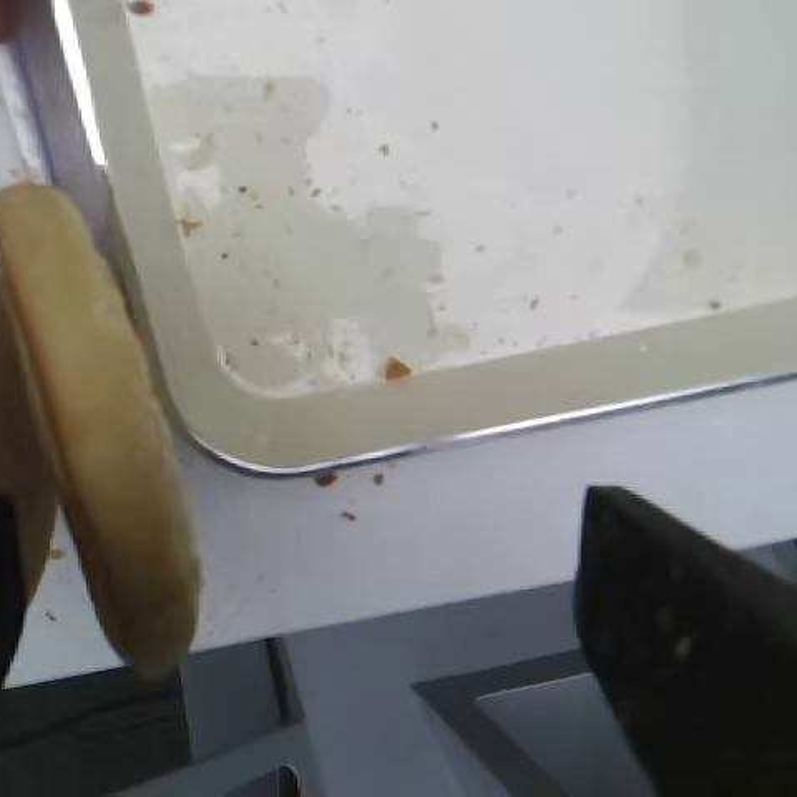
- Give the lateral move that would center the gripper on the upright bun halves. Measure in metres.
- Approximately 0.028 meters left.
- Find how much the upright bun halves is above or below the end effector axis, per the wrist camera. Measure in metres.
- Should be 0.020 meters up.
